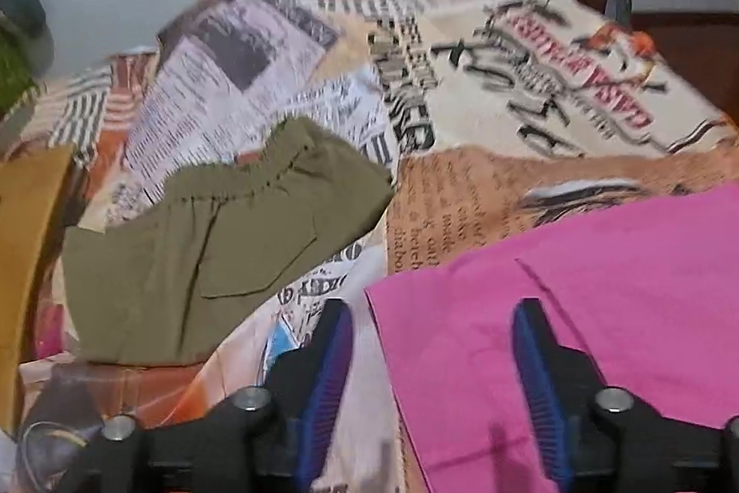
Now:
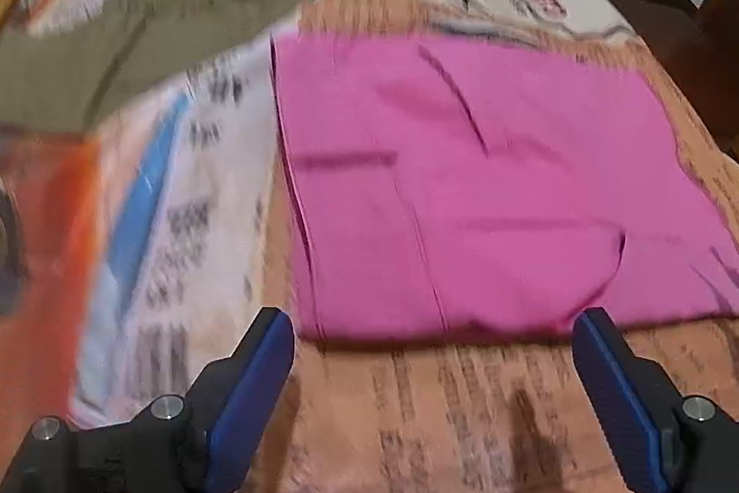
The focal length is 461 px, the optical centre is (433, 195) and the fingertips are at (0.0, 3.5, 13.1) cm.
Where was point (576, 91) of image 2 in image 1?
[685, 248]
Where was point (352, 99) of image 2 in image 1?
[467, 358]
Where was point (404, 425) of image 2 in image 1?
out of view
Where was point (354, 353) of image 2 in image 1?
out of view
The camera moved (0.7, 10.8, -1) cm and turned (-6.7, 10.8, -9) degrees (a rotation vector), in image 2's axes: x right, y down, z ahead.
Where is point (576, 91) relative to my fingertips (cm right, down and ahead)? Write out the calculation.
Same point in image 1: (685, 248)
Lens distortion: too large to triangulate
Depth ≈ 34.2 cm
Right of the camera ≈ 11.2 cm
Down from the camera ≈ -8.1 cm
From the fingertips = (right, down, depth) - fingertips = (11.2, -8.1, 34.2) - (0.0, 3.5, 13.1) = (11.2, -11.6, 21.1) cm
Would the fingertips close on that exact spot? no
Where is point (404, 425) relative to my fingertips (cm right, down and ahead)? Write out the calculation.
Same point in image 1: out of view, so can't triangulate
Depth ≈ 14.4 cm
Right of the camera ≈ -1.0 cm
Down from the camera ≈ 7.9 cm
From the fingertips = (right, down, depth) - fingertips = (-1.0, 7.9, 14.4) - (0.0, 3.5, 13.1) = (-1.0, 4.4, 1.3) cm
Would the fingertips close on that exact spot? no
